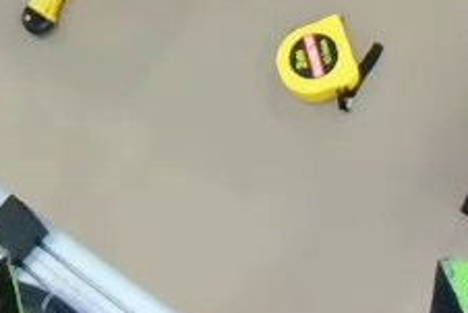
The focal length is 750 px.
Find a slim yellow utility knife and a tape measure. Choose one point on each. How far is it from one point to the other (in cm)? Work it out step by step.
Slim yellow utility knife: at (42, 13), depth: about 70.7 cm
Tape measure: at (317, 69), depth: about 56.1 cm
Offset in the image plane: about 24.5 cm
Depth offset = 70.7 - 56.1 = 14.6 cm
Total distance = sqrt(offset in the image plane^2 + depth offset^2) = sqrt(24.5^2 + 14.6^2) = 28.5 cm
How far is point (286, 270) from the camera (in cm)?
54.4
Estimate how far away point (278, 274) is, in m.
0.545
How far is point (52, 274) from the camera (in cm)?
67.4
